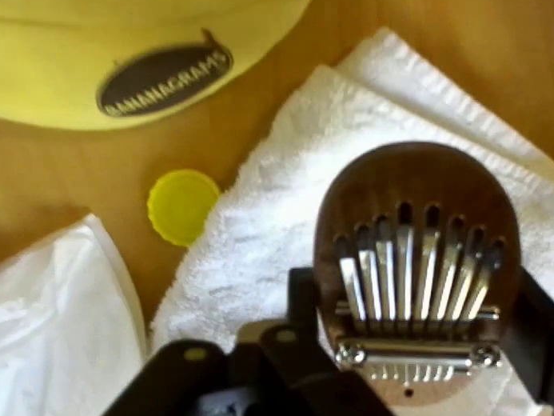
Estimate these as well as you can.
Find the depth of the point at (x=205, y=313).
The point at (x=205, y=313) sits 23.5 cm from the camera.
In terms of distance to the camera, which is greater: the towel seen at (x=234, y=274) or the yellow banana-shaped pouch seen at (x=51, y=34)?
Given the towel seen at (x=234, y=274) and the yellow banana-shaped pouch seen at (x=51, y=34), the farther one from the lens is the towel.
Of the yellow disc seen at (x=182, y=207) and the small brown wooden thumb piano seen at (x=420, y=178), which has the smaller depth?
Depth-wise, of the yellow disc seen at (x=182, y=207) and the small brown wooden thumb piano seen at (x=420, y=178), the nearer is the small brown wooden thumb piano.
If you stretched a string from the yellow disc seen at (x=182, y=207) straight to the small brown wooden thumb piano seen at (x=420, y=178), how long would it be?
The vector from the yellow disc seen at (x=182, y=207) to the small brown wooden thumb piano seen at (x=420, y=178) has a length of 12.7 cm.
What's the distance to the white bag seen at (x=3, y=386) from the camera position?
From the viewpoint of this photo, the white bag seen at (x=3, y=386) is 26.3 cm away.
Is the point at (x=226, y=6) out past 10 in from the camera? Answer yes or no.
No.
